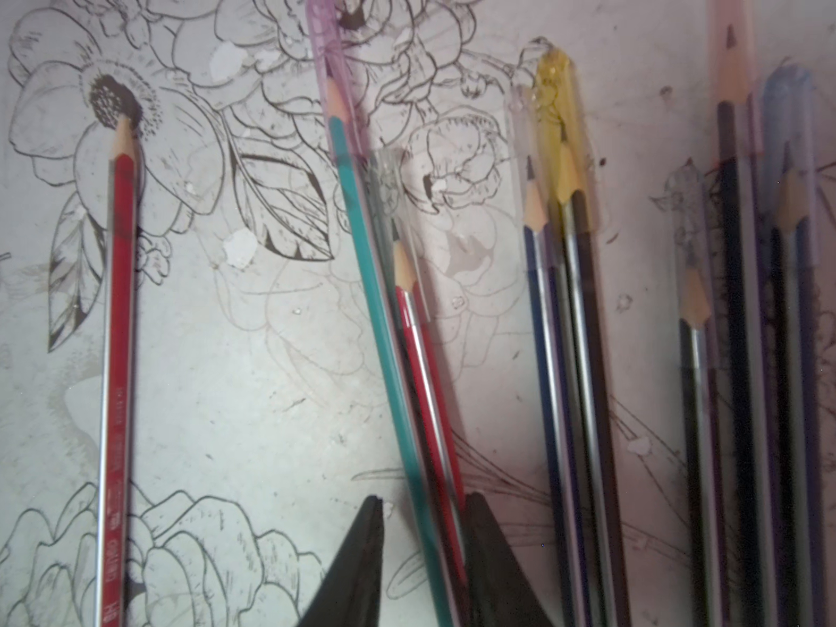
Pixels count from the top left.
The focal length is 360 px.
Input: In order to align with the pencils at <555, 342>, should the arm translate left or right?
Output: Going by the photo, right.
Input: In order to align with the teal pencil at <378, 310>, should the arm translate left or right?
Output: Going by the photo, left.
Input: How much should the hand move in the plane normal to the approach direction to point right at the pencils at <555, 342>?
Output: Shift 3.5 cm right and 3.8 cm up.
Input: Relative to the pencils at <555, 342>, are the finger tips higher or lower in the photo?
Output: The finger tips are lower in the photo.
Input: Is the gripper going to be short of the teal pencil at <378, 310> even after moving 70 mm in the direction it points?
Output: nope
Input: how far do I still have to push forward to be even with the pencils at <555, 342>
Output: That'd be 2.1 cm.
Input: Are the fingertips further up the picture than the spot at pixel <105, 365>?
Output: Nope.
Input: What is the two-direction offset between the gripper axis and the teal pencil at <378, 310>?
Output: Shift 1.3 cm left and 4.3 cm up.
